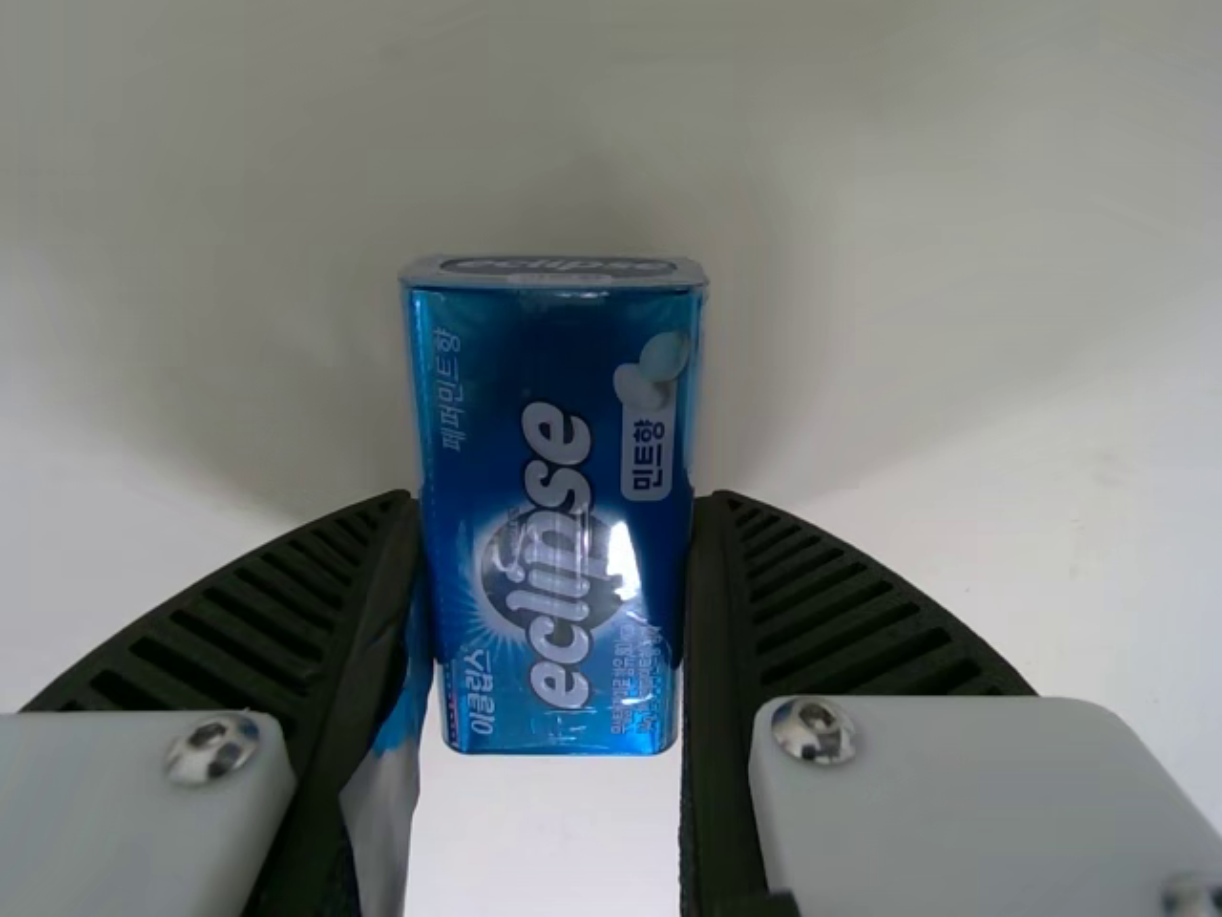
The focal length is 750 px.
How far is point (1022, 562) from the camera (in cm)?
15.3
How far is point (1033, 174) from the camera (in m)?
0.123
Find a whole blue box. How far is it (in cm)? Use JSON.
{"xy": [554, 363], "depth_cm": 9.5}
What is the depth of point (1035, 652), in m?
0.163
